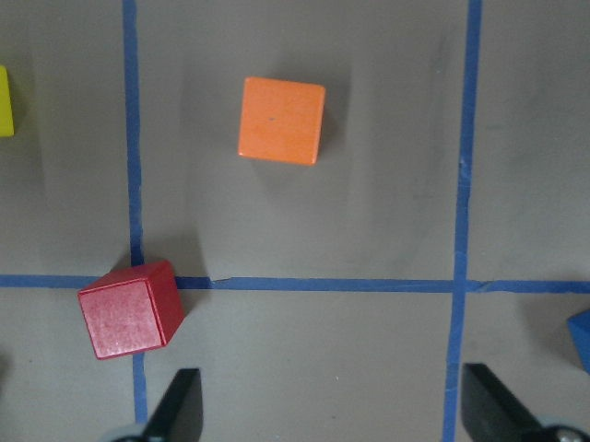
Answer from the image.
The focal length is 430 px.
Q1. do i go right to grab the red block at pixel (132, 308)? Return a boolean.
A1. False

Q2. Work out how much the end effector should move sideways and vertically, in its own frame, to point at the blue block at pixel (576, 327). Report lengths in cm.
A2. Right by 19.8 centimeters; down by 4.0 centimeters

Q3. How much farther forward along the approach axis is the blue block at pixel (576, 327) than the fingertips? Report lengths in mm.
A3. 159 millimeters

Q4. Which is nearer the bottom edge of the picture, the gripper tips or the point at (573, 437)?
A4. The point at (573, 437)

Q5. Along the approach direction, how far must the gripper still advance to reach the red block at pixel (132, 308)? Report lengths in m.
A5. 0.118 meters

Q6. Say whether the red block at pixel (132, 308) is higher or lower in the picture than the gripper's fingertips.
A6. Higher

